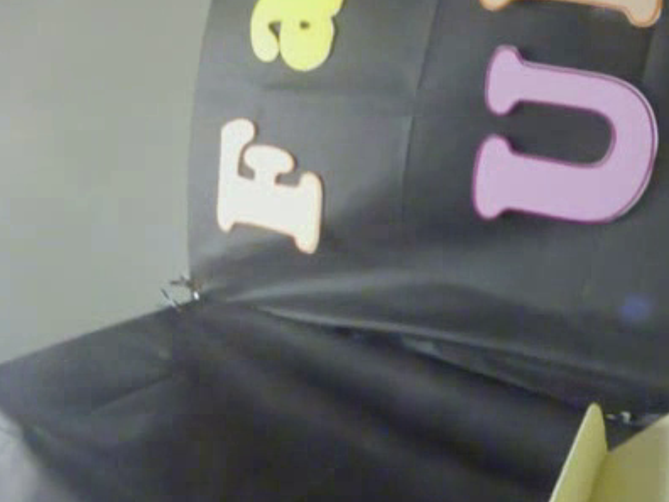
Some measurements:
Input: How far is the surface at column 206, row 217 from where the picture was taken (cm)?
Output: 123 centimetres
Input: How far is the surface at column 538, row 141 to the surface at column 563, row 436 (cm)?
Output: 55 centimetres
Input: How far from the camera would you say the surface at column 563, row 436 is (cm)?
Output: 76 centimetres
Input: How far does the camera sit from the surface at column 538, row 141 (cm)?
Output: 84 centimetres
Input: The surface at column 272, row 212 or the surface at column 379, row 455: which one is farther away from the camera?
Output: the surface at column 272, row 212
Input: Give me the range from the camera to the surface at column 499, row 46. (in cm)
Output: 84 centimetres
